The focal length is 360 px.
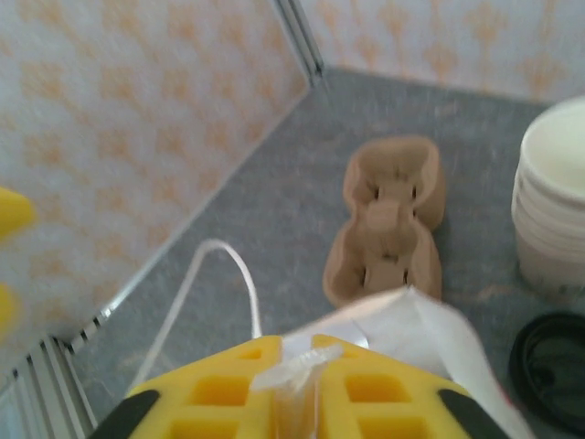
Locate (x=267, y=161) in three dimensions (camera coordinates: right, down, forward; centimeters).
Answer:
(-5.1, -9.8, 63.5)

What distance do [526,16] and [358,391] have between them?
1.679ft

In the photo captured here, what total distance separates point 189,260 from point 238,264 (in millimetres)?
100

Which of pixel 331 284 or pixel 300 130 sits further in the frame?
pixel 300 130

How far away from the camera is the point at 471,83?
0.539 meters

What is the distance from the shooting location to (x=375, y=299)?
153 mm

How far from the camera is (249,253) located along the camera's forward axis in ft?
1.769

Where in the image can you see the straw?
(297,370)

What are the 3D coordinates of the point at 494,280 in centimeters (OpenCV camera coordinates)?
(21.2, 6.8, 38.0)

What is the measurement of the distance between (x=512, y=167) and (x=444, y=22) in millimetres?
225

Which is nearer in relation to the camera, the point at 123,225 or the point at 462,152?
the point at 462,152

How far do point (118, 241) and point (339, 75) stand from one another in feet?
1.698

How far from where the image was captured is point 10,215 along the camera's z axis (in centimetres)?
17.7

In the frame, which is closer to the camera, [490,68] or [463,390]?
[463,390]

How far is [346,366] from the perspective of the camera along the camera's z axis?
0.072 meters

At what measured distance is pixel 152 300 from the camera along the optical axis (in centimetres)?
56.9

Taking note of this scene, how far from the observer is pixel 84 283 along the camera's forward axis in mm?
633

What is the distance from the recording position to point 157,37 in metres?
0.550
